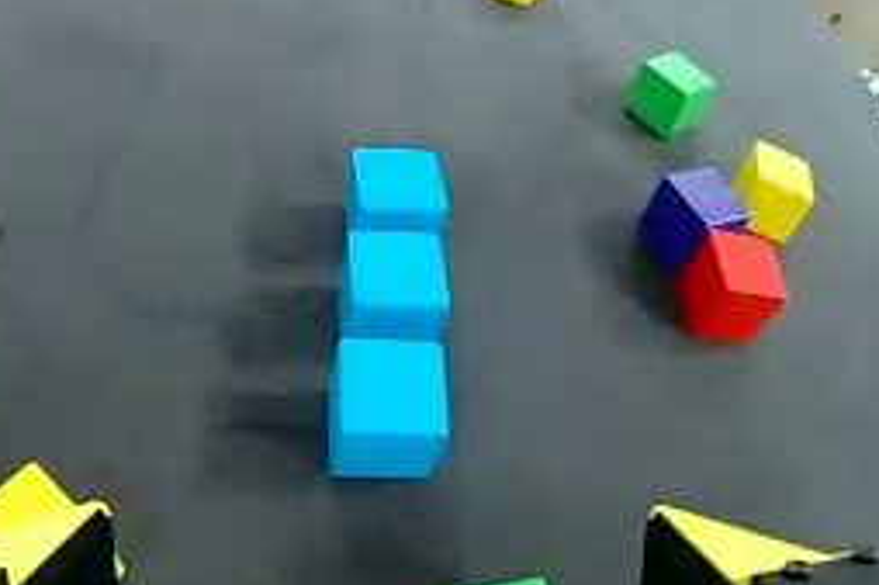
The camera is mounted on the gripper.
What horizontal direction, left or right, takes the purple cube seen at column 693, row 202 to the blue cube seen at column 385, row 406 in this picture?
left
What horizontal direction, left or right, takes the blue cube seen at column 385, row 406 to the yellow cube seen at column 776, row 181 in this picture?
right
Hey, quick question: would the blue cube seen at column 385, row 406 be too wide for the gripper if the fingers open to 5.8 cm? Reply YES or NO.
NO
Hey, can you tell me whether the yellow cube seen at column 776, row 181 is closer to the camera or farther from it than the blue cube seen at column 385, row 406?
farther
In the wrist camera image, which vertical direction is the purple cube seen at column 693, row 202 from the blue cube seen at column 385, row 406? Reply with down or up.
up
The blue cube seen at column 385, row 406 won't move. To reach it, does the yellow cube seen at column 776, row 181 go up or down in the image?
down
